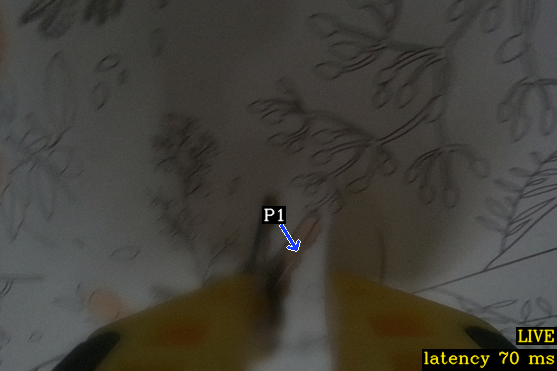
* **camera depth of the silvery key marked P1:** 9.6 centimetres.
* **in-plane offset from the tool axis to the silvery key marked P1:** Right: 0.2 centimetres and up: 0.7 centimetres.
